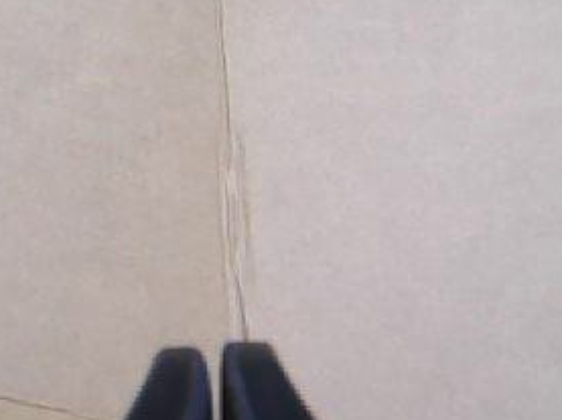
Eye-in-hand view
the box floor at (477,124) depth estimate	37cm.
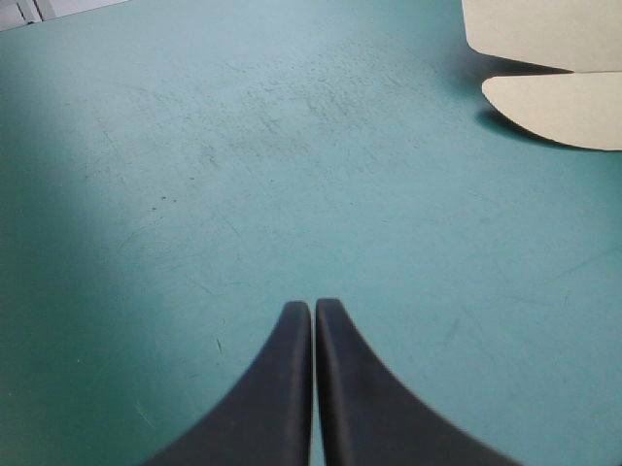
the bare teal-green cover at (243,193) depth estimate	42cm.
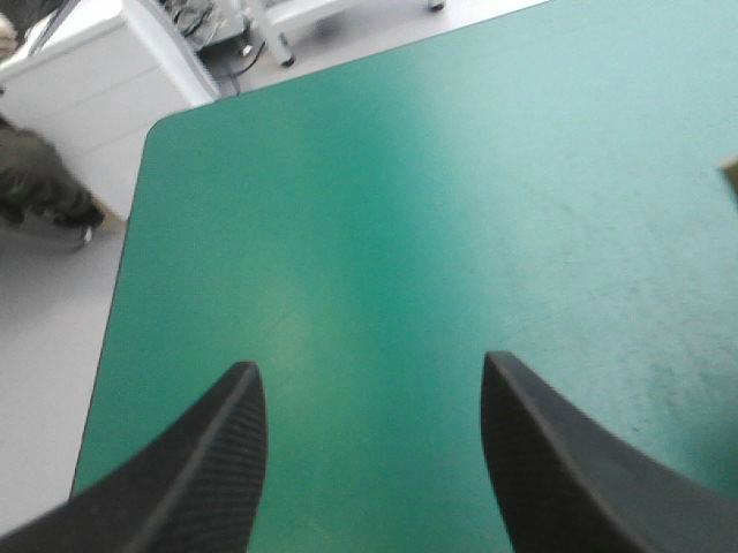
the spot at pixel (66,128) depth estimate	148cm.
